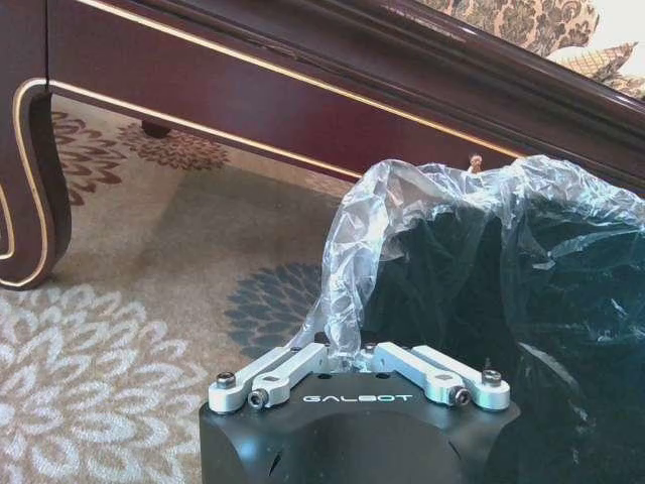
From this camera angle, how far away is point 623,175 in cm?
51.7

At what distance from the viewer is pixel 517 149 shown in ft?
1.659
